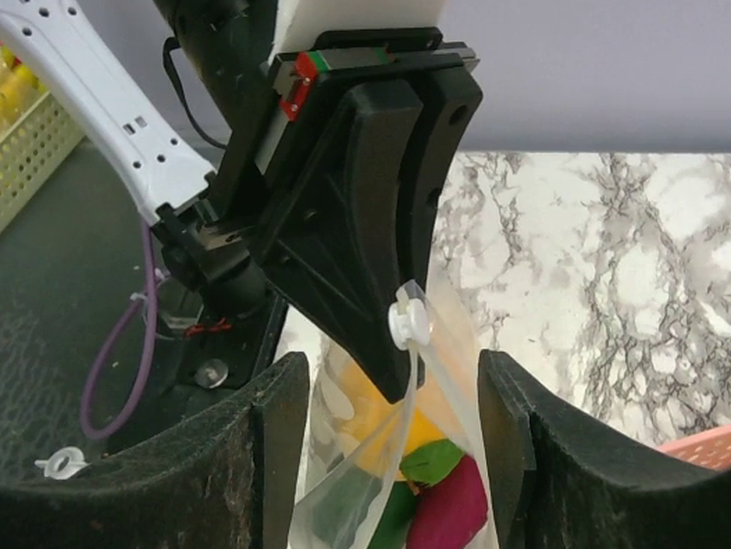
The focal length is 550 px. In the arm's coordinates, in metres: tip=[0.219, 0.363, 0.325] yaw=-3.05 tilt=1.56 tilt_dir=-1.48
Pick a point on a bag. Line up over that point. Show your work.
Bag: at (430, 523)
Spot straight below the gripper: (422, 547)
Error right in the picture ≈ 0.004 m
Error up in the picture ≈ 0.011 m
Picture right, in the arm's axes = (cos(yaw), sin(yaw)) = (cos(-3.05), sin(-3.05)) = (-0.996, -0.091)
Picture up, in the arm's axes = (-sin(yaw), cos(yaw)) = (0.091, -0.996)
Move = error right * picture right + error up * picture up = 0.004 * (-0.996, -0.091) + 0.011 * (0.091, -0.996) = (-0.003, -0.011) m
New position = tip + move = (0.219, 0.363) + (-0.003, -0.011) = (0.216, 0.352) m
Distance to move = sqrt((-0.003)^2 + (-0.011)^2) = 0.011 m
Lined up before the move (within 0.02 m)? 0.011 < 0.02, so yes
